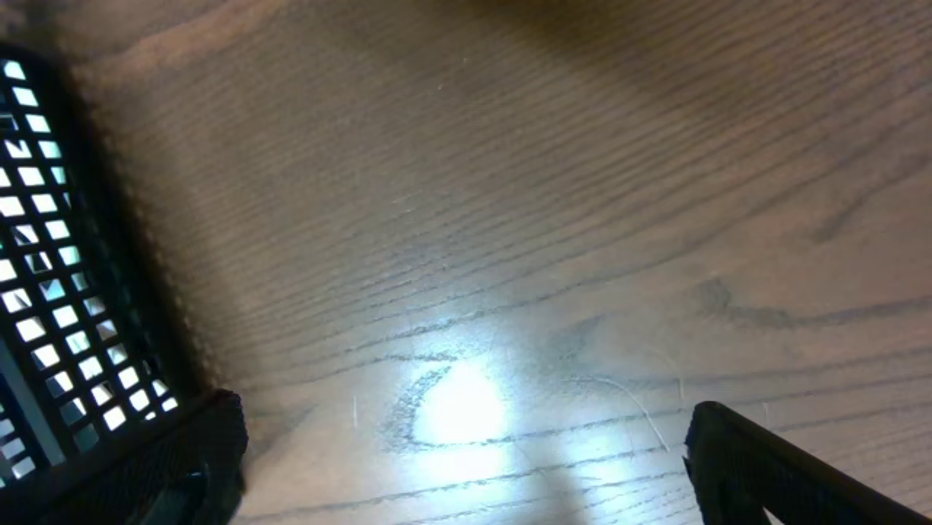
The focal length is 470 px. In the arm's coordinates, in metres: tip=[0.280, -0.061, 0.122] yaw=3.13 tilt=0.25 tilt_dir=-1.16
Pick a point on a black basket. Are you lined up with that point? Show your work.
Black basket: pixel (98, 378)
Going straight down, the gripper lands at: (493, 278)
Offset right in the picture ~ -0.170 m
Offset up in the picture ~ -0.037 m
Picture right, in the arm's axes = (cos(yaw), sin(yaw)) = (cos(3.13), sin(3.13)) = (-1.000, 0.012)
Picture up, in the arm's axes = (-sin(yaw), cos(yaw)) = (-0.012, -1.000)
Move = offset right * picture right + offset up * picture up = -0.170 * (-1.000, 0.012) + (-0.037) * (-0.012, -1.000) = (0.170, 0.035) m
Goal = tip + move = (0.280, -0.061) + (0.170, 0.035) = (0.450, -0.026) m
Length of the move = sqrt(0.170**2 + 0.035**2) = 0.174 m
Lined up (within 0.02 m)? 0.174 >= 0.02, so no
